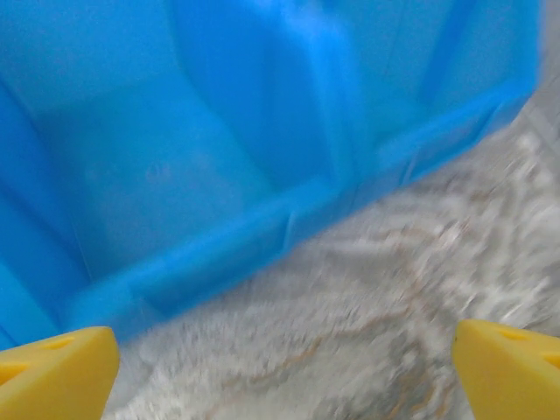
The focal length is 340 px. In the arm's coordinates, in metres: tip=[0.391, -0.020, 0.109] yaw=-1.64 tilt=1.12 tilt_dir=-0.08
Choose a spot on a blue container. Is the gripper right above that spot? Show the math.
Blue container: at (185, 137)
Where the gripper would land: (282, 400)
Offset right in the image ~ -0.071 m
Offset up in the image ~ 0.176 m
Image right, in the arm's axes = (cos(yaw), sin(yaw)) = (cos(-1.64), sin(-1.64)) = (-0.069, -0.998)
Image up, in the arm's axes = (-sin(yaw), cos(yaw)) = (0.998, -0.069)
Move = offset right * image right + offset up * image up = -0.071 * (-0.069, -0.998) + 0.176 * (0.998, -0.069) = (0.181, 0.059) m
New position = tip + move = (0.391, -0.020) + (0.181, 0.059) = (0.572, 0.039) m
Length of the move = sqrt(0.181**2 + 0.059**2) = 0.190 m
Lined up (within 0.02 m)? 0.190 >= 0.02, so no
